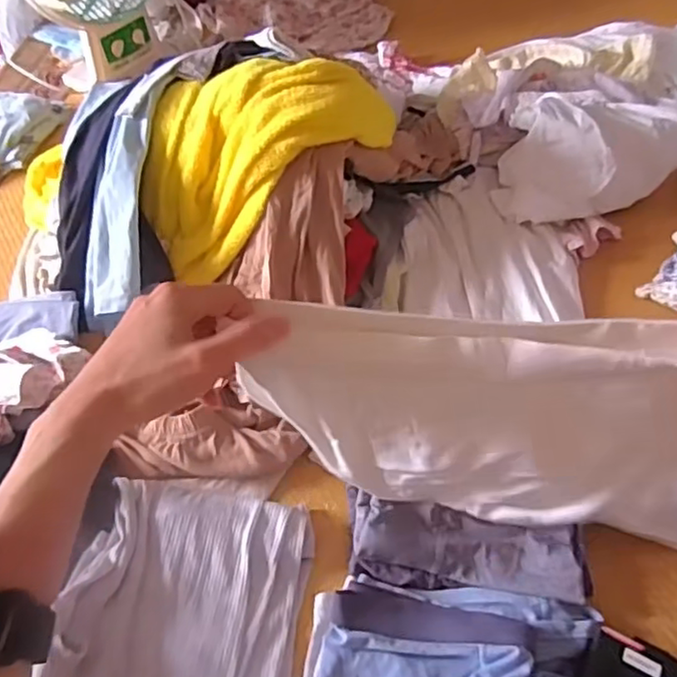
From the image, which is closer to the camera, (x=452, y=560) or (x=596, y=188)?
(x=452, y=560)

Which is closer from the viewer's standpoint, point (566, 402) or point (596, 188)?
point (566, 402)

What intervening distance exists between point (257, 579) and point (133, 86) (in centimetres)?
59.0

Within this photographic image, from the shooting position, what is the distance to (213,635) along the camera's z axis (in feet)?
1.76

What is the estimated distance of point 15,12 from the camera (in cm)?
121.0

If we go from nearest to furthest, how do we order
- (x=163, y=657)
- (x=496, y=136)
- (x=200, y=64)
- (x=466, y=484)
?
(x=466, y=484) → (x=163, y=657) → (x=200, y=64) → (x=496, y=136)

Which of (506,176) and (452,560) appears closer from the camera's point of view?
(452,560)

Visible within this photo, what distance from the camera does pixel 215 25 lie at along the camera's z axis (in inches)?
47.73

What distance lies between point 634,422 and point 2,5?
1.33 metres

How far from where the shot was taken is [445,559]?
572mm

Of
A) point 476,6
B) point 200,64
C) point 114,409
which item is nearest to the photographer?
point 114,409

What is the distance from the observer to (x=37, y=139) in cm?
100.4

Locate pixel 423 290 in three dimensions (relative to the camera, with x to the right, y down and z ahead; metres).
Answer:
(0.098, -0.058, 0.768)

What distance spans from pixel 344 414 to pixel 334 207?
35.4 centimetres

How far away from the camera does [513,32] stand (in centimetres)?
122.0

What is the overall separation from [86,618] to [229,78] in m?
0.58

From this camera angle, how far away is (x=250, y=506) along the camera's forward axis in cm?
60.0

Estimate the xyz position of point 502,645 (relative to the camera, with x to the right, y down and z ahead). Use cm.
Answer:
(12.4, 23.5, 51.1)

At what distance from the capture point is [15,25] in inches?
47.91

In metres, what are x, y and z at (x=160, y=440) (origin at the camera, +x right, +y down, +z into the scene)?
(-0.179, 0.101, 0.633)

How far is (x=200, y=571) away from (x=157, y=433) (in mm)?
147

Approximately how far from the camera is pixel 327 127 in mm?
713

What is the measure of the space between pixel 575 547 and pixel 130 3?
1.06 meters
